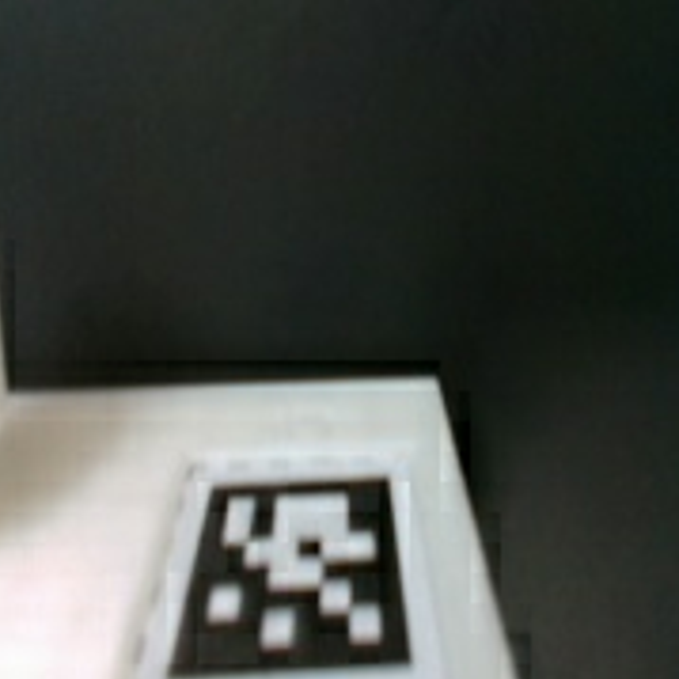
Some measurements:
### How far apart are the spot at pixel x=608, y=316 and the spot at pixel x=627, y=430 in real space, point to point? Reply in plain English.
The 3D distance between the spot at pixel x=608, y=316 and the spot at pixel x=627, y=430 comes to 11 millimetres.

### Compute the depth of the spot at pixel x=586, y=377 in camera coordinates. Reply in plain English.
The z-distance from the camera to the spot at pixel x=586, y=377 is 88 millimetres.

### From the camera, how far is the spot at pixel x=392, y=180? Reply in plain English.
Measured from the camera, the spot at pixel x=392, y=180 is 82 millimetres away.

